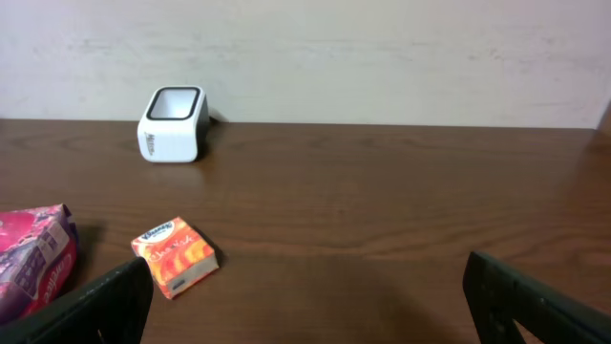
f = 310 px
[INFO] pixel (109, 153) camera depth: 50.5 centimetres
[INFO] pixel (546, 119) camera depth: 58.5 centimetres
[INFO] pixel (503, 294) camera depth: 7.7 centimetres
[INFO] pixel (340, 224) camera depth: 35.9 centimetres
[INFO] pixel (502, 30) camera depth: 51.0 centimetres
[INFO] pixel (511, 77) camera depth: 54.9 centimetres
